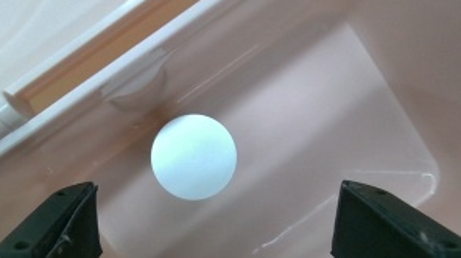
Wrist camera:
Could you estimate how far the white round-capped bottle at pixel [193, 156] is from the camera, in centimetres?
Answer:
15.6
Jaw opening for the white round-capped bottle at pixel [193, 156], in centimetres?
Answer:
4.0
